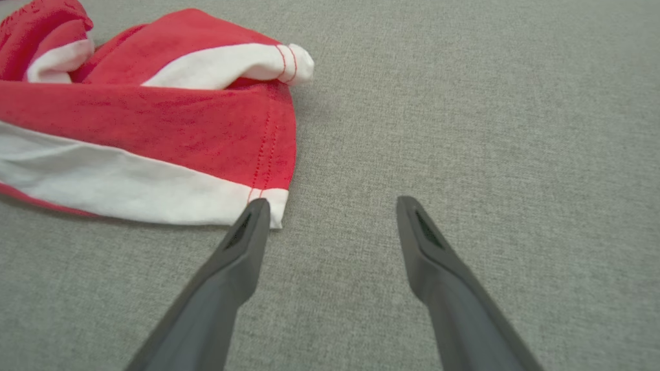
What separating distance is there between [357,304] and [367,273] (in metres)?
0.01

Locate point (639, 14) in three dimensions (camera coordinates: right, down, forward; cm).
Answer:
(28.6, -15.8, 28.6)

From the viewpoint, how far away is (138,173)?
0.463ft

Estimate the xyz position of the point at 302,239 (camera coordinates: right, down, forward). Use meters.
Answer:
(-0.012, 0.024, 0.143)

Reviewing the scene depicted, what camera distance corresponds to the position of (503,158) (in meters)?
0.17

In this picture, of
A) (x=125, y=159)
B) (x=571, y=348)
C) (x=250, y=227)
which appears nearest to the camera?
(x=250, y=227)

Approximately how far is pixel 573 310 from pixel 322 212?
0.11 meters

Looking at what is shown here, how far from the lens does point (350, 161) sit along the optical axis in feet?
0.54

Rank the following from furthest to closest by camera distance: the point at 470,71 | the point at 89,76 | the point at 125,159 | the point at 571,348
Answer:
the point at 470,71
the point at 89,76
the point at 125,159
the point at 571,348

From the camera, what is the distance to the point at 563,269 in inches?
5.20

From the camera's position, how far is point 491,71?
0.693 ft

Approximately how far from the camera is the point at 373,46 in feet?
0.76

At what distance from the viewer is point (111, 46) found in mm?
191

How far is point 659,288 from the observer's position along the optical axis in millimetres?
125

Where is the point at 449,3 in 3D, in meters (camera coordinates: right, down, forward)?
(0.108, -0.165, 0.285)

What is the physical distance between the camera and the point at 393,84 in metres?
0.20

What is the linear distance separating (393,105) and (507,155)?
6.7 cm

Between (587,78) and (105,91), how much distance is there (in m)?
0.28

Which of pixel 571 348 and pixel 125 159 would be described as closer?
pixel 571 348

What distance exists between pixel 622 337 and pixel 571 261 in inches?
1.21

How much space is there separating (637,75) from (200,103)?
0.910 feet

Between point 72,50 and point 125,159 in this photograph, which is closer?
point 125,159

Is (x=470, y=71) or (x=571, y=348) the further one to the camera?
(x=470, y=71)
